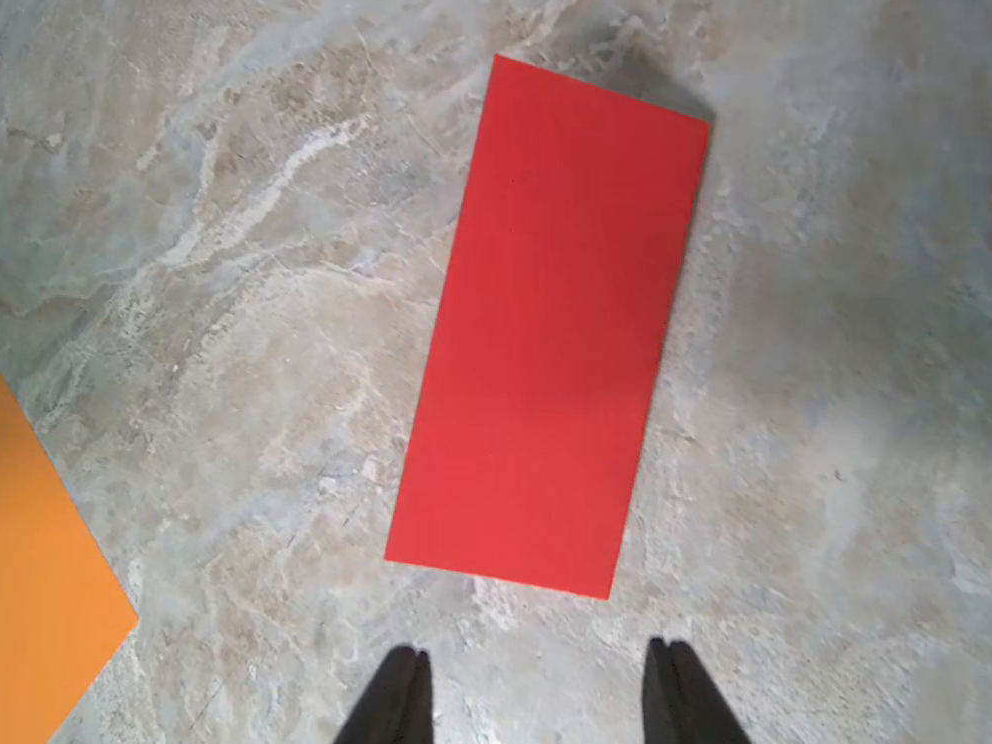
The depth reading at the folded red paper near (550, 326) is 169 mm.
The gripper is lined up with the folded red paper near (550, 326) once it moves 5 mm to the right and 10 mm up.
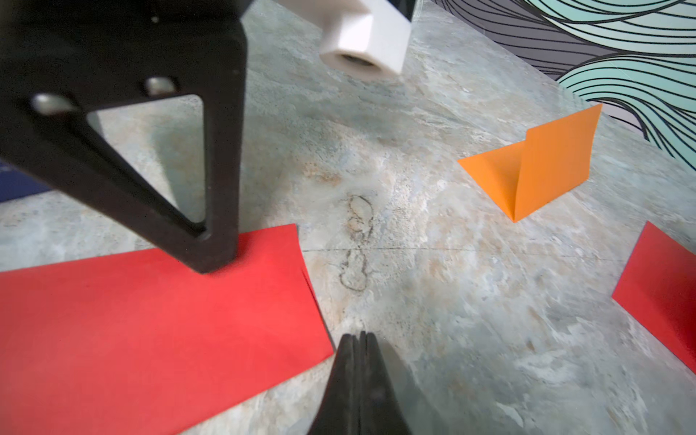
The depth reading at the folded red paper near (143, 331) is 88 mm.
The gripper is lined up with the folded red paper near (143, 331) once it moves 77 mm to the left and 14 mm up.
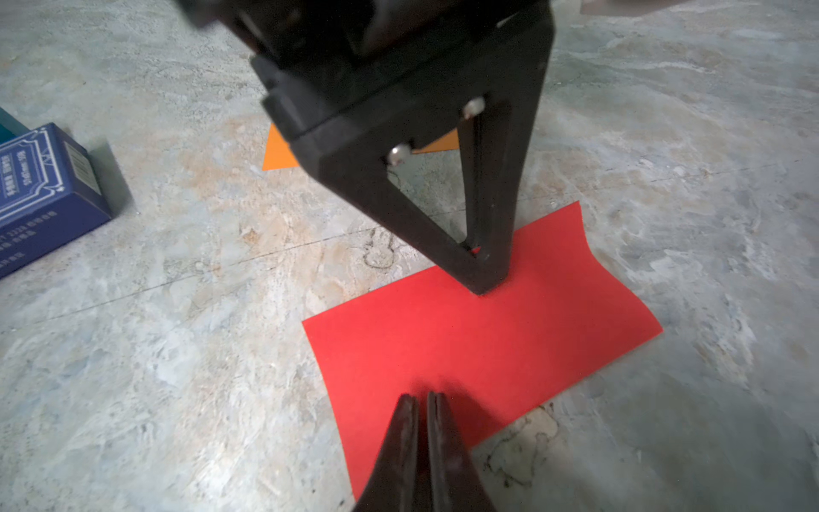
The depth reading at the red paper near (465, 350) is 107 mm.
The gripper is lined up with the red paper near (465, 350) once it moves 17 mm to the right and 10 mm up.
